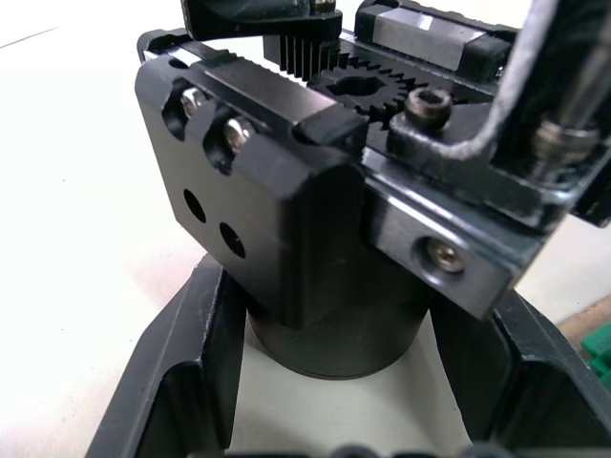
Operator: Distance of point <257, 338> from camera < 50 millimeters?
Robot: no
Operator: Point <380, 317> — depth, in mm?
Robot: about 72 millimeters
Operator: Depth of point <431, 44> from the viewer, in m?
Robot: about 0.065 meters
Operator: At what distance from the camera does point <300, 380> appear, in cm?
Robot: about 8.9 centimeters
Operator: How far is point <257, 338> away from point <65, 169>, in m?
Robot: about 0.102 meters
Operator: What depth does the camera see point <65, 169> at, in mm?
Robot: about 138 millimeters
